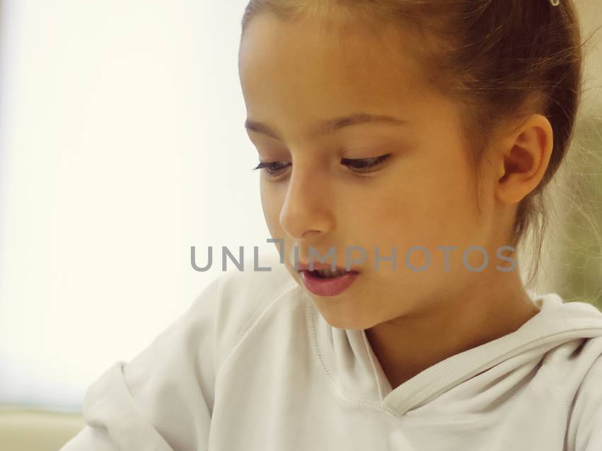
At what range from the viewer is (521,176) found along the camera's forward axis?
0.97m

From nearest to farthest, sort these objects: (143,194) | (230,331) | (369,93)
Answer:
(369,93)
(230,331)
(143,194)

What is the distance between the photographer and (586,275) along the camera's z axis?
10.0 ft

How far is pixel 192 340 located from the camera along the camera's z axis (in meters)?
1.07

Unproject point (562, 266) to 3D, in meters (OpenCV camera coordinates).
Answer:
(0.71, 0.11, 2.97)

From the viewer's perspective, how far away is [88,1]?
280 centimetres

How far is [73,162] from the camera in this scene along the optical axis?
277 centimetres

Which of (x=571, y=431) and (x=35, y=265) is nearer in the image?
(x=571, y=431)

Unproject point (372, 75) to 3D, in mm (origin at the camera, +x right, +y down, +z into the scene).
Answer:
(57, -118, 872)

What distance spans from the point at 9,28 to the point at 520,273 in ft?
6.94

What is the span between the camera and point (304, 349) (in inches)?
40.9

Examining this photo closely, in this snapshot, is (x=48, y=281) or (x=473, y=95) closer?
(x=473, y=95)

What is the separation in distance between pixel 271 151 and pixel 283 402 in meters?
0.24

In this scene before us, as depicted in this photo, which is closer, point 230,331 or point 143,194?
point 230,331

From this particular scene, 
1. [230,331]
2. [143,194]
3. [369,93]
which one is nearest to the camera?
[369,93]

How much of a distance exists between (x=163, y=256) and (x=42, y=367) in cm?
41

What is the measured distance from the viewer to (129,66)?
2.77 meters

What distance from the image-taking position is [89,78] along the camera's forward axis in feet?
9.14

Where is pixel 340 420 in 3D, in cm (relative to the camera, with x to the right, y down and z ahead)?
(4, 17, 97)

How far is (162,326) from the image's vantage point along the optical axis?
270 centimetres

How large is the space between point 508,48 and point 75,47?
2.01 meters

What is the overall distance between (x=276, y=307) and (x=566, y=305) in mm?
279

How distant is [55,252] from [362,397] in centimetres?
192
